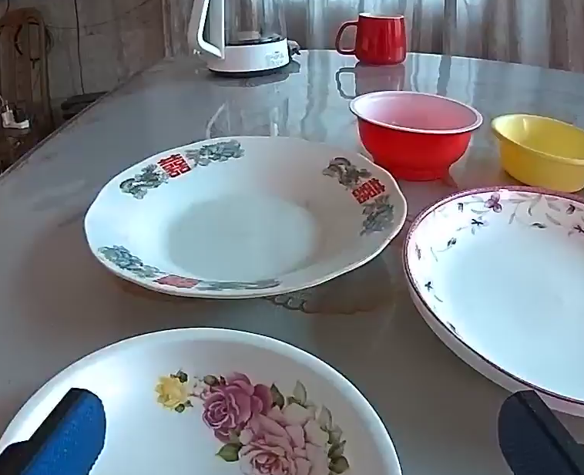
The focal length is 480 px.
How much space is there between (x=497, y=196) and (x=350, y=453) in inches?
8.84

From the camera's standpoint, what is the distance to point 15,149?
180.6 centimetres

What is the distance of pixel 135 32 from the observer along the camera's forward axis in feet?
6.33

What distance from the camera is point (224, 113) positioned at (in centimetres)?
55.6

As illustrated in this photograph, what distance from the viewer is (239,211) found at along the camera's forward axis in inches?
13.04

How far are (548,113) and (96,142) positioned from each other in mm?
581

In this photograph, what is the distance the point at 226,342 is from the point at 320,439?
57 mm

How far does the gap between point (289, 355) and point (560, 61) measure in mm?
1912

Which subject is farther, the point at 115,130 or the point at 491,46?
the point at 491,46

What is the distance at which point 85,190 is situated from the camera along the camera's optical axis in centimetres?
39.5

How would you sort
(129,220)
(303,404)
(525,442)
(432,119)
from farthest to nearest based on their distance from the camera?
(432,119) → (129,220) → (303,404) → (525,442)

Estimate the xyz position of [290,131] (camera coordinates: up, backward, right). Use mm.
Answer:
(112, -496, -2)

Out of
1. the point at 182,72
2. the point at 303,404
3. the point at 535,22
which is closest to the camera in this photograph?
the point at 303,404

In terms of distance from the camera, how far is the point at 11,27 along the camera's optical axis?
1869 mm

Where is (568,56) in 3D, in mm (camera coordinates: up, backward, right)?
(720, -1539, 1080)

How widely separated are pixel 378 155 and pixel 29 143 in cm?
204.4

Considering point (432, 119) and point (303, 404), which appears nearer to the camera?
point (303, 404)

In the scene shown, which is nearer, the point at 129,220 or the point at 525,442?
the point at 525,442

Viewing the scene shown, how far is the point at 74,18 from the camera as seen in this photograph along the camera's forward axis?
1.90 m

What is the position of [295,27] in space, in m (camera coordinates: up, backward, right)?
(0.861, -1.814, 0.012)

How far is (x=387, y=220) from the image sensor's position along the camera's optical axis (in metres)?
0.27

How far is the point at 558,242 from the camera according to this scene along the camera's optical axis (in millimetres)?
296

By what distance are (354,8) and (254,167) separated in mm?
1663
